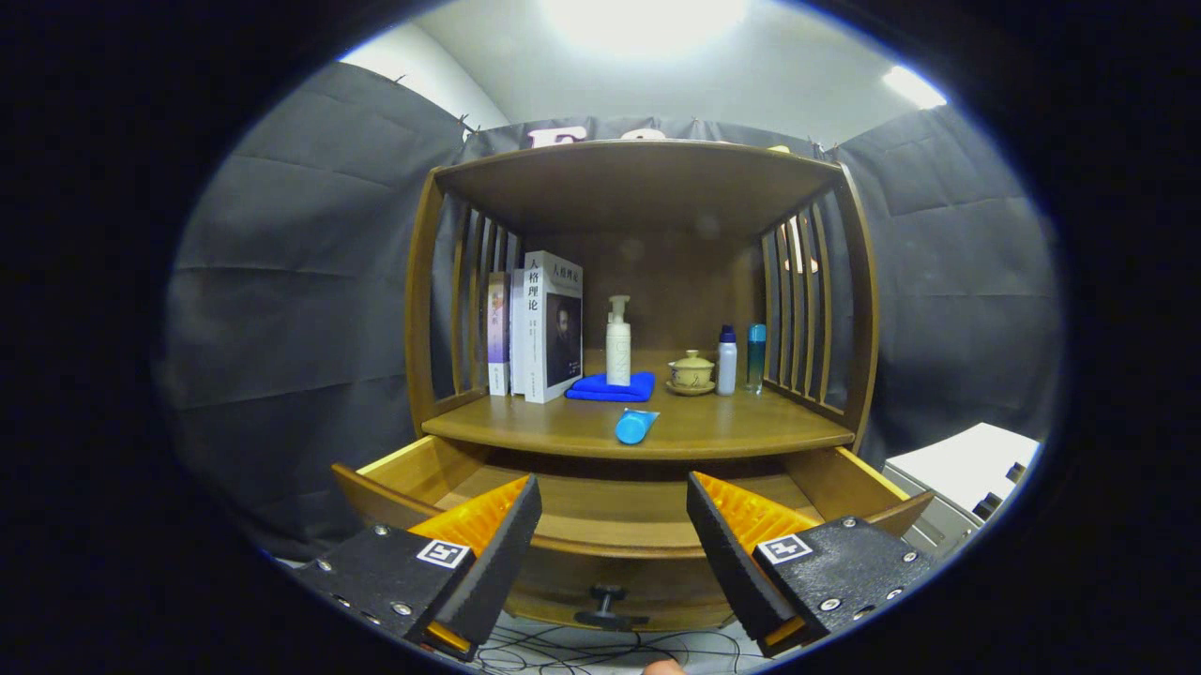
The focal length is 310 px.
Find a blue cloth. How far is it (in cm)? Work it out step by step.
Position in the image: (589, 390)
Opposite edges: (572, 386), (653, 386)
Apparent size = 653 - 572 = 81 px
True size: about 13.9 cm
Distance = focal length * true size / apparent size = 310 * 13.9 / 81 = 53.2 cm
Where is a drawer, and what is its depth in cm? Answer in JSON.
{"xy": [615, 535], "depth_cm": 27.6}
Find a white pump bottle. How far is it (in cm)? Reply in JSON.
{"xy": [619, 329], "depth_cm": 54.7}
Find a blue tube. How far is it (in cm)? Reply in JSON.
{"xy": [635, 420], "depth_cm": 30.7}
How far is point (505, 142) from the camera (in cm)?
121.2
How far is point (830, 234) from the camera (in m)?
1.008
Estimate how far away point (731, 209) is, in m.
0.458
